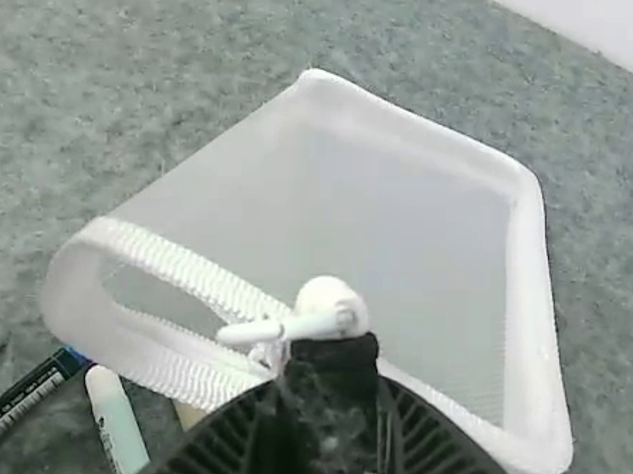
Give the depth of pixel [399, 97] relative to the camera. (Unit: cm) 34.0
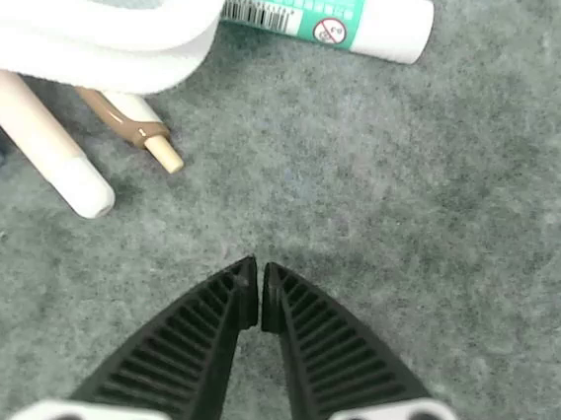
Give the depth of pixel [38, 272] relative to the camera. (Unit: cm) 13.3
